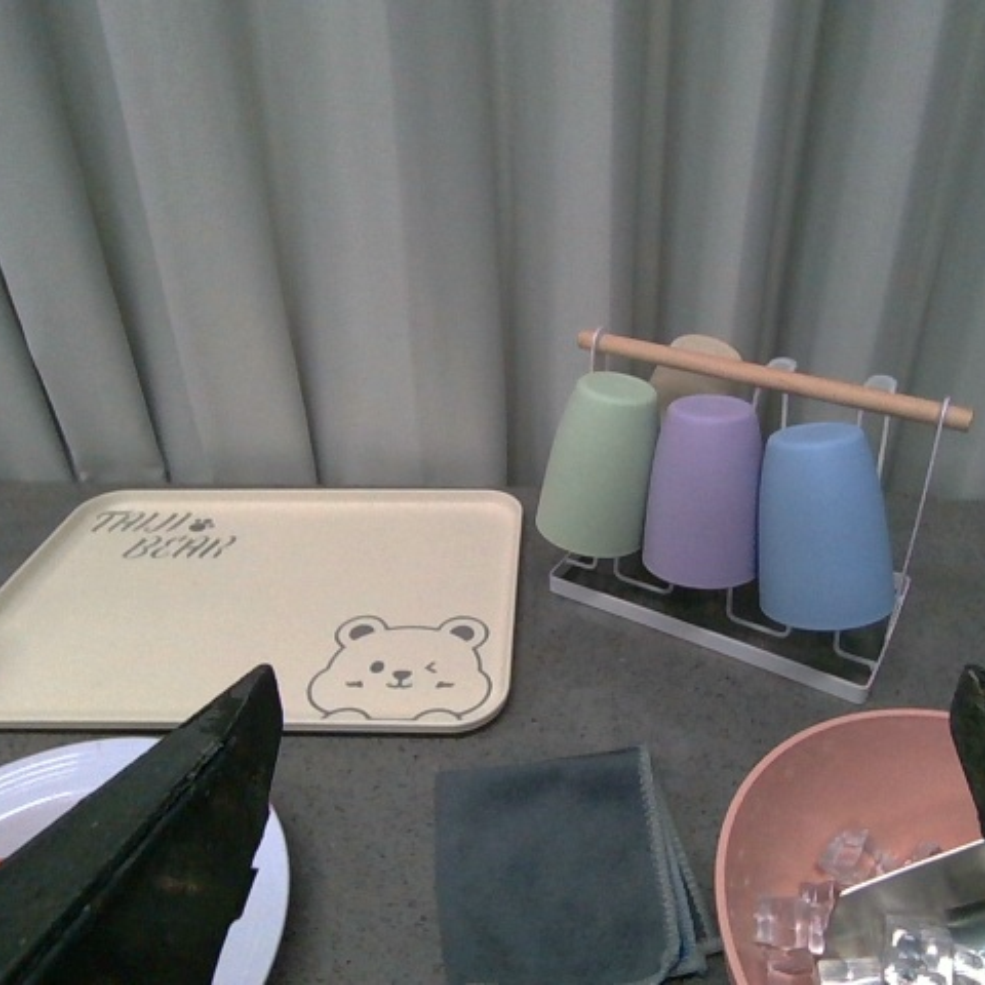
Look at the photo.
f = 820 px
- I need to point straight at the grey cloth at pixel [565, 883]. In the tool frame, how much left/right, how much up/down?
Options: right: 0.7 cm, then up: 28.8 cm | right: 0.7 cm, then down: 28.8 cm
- right: 0.7 cm, then down: 28.8 cm
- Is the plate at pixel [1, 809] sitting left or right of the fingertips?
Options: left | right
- left
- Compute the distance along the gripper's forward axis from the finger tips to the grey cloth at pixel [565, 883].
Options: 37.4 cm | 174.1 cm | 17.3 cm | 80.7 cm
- 17.3 cm
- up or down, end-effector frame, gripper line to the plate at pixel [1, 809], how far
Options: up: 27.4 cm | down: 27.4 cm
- down: 27.4 cm
